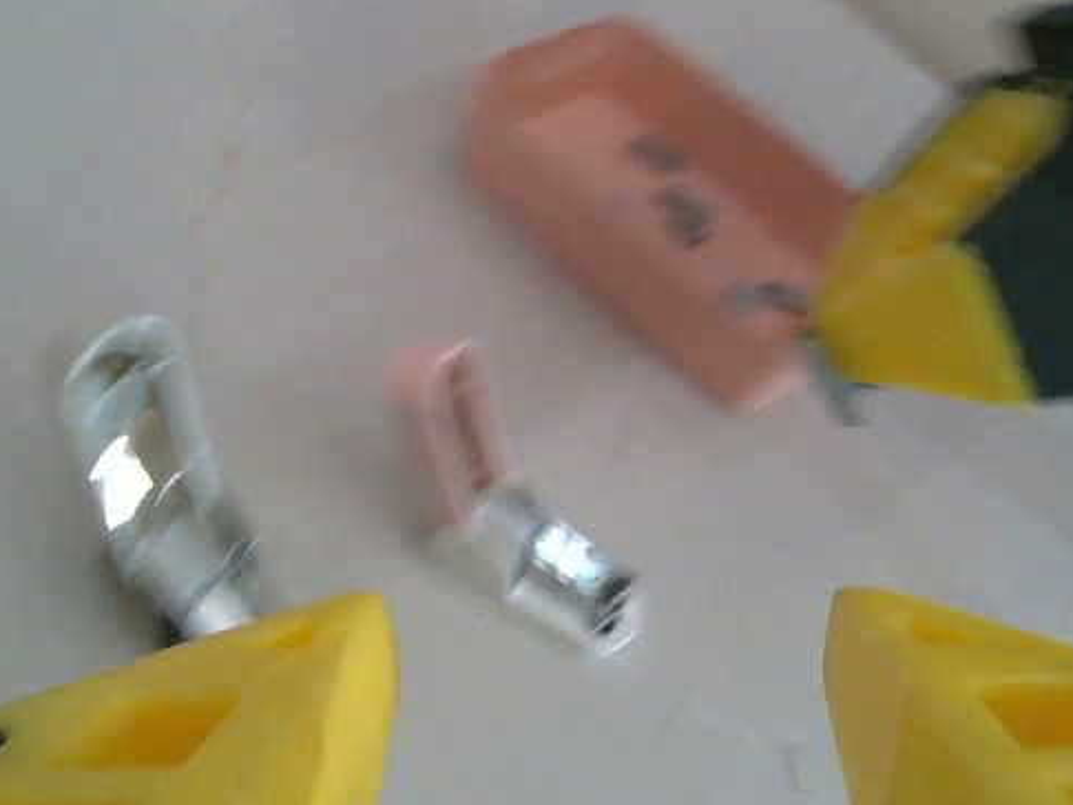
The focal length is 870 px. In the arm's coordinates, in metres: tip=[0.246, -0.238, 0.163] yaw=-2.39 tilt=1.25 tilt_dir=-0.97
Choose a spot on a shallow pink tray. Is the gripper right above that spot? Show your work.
Shallow pink tray: at (598, 122)
Spot straight below the gripper: below the image
Error right in the image ≈ 0.060 m
Error up in the image ≈ 0.326 m
Image right, in the arm's axes = (cos(yaw), sin(yaw)) = (cos(-2.39), sin(-2.39)) = (-0.731, -0.683)
Image up, in the arm's axes = (-sin(yaw), cos(yaw)) = (0.683, -0.731)
Move = error right · image right + error up · image up = 0.060 · (-0.731, -0.683) + 0.326 · (0.683, -0.731) = (0.179, -0.279) m
Target = tip + move = (0.246, -0.238) + (0.179, -0.279) = (0.425, -0.517) m
Distance to move = √(0.179² + (-0.279)²) = 0.331 m
Lined up (within 0.02 m)? 0.331 ≥ 0.02, so no
